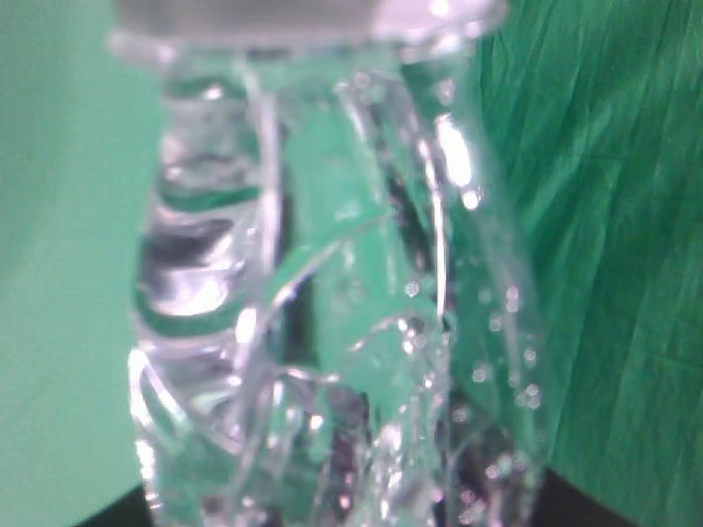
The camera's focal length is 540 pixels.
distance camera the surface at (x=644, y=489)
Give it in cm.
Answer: around 36.9cm
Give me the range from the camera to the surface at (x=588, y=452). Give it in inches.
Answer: around 15.0in
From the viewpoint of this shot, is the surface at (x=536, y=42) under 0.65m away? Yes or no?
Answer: yes
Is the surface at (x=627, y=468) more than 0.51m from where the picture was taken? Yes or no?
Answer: no
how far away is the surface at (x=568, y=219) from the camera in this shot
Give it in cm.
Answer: around 37.5cm
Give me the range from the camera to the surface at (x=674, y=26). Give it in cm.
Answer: around 34.8cm
